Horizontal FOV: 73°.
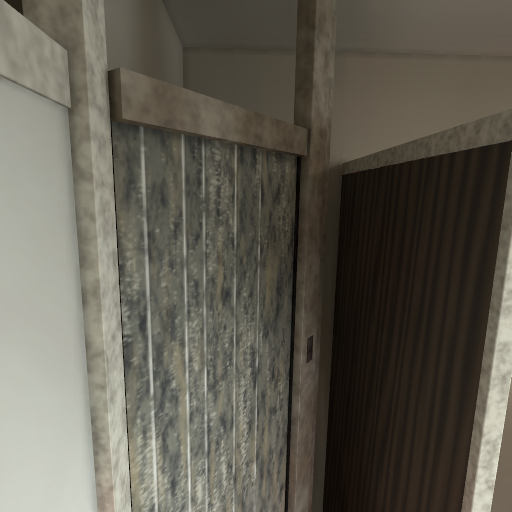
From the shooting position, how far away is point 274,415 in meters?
0.887

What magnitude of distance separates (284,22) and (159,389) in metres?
1.241

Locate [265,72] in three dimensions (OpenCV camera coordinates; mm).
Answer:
(40, -767, 1452)

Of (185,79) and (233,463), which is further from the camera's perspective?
(185,79)

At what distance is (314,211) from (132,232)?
19.71 inches

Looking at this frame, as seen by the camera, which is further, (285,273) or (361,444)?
(361,444)

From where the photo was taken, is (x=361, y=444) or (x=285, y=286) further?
(x=361, y=444)

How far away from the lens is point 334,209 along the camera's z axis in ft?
5.115

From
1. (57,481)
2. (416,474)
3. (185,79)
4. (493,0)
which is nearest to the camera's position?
(57,481)

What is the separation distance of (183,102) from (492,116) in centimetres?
51.6

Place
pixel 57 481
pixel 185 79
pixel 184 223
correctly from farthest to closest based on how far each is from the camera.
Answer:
pixel 185 79 → pixel 184 223 → pixel 57 481

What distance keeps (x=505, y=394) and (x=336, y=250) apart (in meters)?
1.032

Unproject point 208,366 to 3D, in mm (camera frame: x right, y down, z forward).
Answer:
(-90, 209, 658)

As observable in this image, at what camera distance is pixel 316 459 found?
178.0cm

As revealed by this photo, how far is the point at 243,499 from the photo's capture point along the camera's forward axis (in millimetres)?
814

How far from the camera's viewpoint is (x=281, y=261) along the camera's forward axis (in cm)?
82.6

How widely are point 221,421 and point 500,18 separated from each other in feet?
4.936

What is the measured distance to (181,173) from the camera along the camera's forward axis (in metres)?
0.552

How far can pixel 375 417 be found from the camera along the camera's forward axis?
1.109 metres

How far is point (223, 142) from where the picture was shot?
24.41 inches

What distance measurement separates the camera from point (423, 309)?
0.818 meters

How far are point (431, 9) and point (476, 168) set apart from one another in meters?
0.803

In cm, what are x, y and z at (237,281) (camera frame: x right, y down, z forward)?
(-3.7, 5.1, 69.9)
